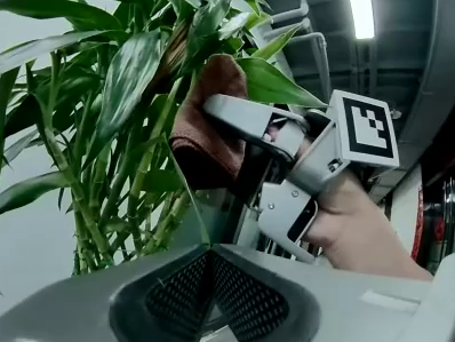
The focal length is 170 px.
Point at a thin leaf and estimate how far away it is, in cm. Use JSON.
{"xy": [272, 47], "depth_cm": 26.0}
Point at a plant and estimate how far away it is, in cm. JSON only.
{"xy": [104, 102], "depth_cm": 12.9}
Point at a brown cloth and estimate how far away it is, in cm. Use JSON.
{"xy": [208, 156], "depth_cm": 16.4}
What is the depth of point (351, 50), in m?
1.450
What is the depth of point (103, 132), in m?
0.124
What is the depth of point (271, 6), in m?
1.388
